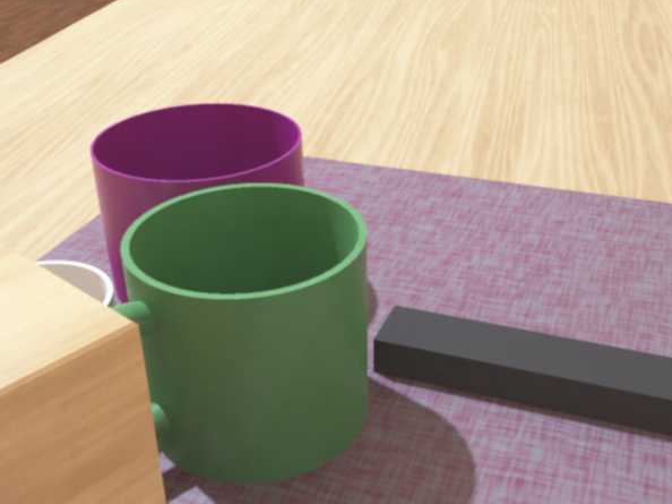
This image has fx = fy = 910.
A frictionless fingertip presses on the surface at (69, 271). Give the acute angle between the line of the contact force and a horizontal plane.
1 deg
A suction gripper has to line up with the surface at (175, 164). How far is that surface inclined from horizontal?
89 deg
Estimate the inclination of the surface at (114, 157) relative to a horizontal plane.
90 deg
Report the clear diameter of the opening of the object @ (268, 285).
6.8 cm
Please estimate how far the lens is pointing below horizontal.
29 deg
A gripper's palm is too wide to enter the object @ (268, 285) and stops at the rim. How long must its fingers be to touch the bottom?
6.0 cm
